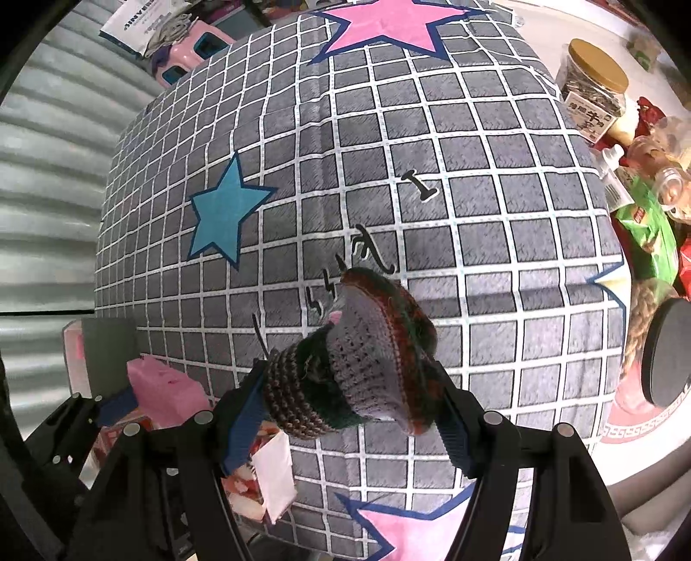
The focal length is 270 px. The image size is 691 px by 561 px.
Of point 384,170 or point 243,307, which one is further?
point 243,307

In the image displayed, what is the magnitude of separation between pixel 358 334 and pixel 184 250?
0.28m

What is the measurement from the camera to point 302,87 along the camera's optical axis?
0.23 metres

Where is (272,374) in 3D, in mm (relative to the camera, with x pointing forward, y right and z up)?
(97, -29, -31)

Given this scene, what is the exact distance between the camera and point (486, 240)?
6.96 inches

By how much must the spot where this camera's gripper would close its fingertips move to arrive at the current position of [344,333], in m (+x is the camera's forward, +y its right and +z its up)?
(-0.034, -0.002, 0.023)

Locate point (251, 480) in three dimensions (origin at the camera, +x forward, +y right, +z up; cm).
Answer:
(16.5, -7.7, -14.8)

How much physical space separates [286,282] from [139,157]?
1.411 feet

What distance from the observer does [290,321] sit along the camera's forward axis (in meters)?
0.23

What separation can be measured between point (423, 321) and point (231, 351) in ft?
0.69

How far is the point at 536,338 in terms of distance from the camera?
0.16 m

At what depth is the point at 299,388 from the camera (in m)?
0.09

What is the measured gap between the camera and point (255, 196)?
24.2 cm

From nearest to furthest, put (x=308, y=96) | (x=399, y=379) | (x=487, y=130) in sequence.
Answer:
1. (x=399, y=379)
2. (x=487, y=130)
3. (x=308, y=96)

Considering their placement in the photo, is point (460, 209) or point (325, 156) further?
point (325, 156)

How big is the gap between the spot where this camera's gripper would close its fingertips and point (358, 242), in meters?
0.11

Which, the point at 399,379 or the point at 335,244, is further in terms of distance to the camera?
the point at 335,244

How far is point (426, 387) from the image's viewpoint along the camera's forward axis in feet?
0.26

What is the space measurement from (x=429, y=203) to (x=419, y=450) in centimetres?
20.1

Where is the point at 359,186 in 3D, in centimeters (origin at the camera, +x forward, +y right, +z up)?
(20.8, 0.9, 9.0)

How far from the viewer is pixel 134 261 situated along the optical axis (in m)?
0.32

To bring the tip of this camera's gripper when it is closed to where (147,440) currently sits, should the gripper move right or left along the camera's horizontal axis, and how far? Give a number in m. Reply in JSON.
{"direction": "left", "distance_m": 0.068}

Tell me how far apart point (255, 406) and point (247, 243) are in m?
0.19

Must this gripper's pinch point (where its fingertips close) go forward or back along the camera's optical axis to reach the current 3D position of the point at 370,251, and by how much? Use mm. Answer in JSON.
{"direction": "forward", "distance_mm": 75}

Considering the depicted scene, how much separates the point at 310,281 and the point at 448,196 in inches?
5.18

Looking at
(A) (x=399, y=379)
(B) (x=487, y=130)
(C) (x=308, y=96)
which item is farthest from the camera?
(C) (x=308, y=96)

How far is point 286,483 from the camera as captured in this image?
0.676 feet
